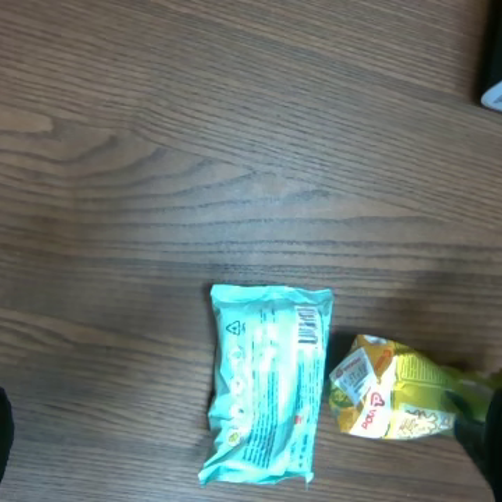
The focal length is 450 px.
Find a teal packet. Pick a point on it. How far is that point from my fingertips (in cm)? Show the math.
Where the fingertips would meet: at (238, 413), depth: about 9.5 cm
Teal packet: at (272, 318), depth: about 29.0 cm
Forward = object depth - fingertip depth = 29.0 - 9.5 = 19.5 cm
Right of the fingertips: about 2.0 cm
Down from the fingertips: about 0.8 cm
Total distance = sqrt(forward^2 + right^2 + down^2) = sqrt(19.5^2 + 2.0^2 + 0.8^2) = 19.6 cm
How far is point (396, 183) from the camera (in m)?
0.327
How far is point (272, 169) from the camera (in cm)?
31.0
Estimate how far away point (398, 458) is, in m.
0.335
